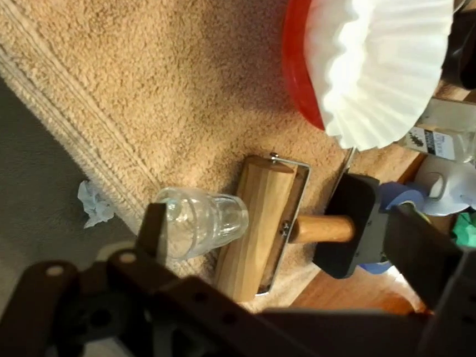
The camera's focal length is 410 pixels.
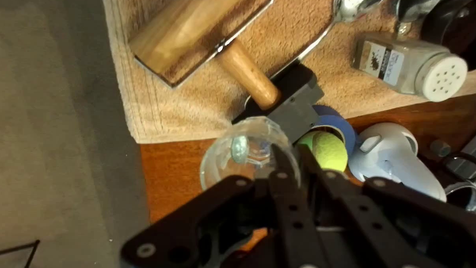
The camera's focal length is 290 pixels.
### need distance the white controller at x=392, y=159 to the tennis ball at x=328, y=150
They're about 8.8 cm apart.

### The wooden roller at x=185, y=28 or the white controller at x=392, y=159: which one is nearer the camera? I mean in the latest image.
Pretty sure it's the wooden roller.

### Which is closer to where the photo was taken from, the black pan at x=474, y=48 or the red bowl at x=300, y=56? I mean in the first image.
That would be the red bowl.

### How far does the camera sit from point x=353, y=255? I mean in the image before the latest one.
Approximately 40.1 cm.

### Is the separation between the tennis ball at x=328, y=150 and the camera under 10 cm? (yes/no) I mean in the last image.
no

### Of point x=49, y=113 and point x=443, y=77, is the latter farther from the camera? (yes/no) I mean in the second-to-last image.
yes

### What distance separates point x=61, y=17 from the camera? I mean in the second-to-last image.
Roughly 21.6 cm from the viewpoint.

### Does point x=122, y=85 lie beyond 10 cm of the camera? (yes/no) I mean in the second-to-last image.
yes

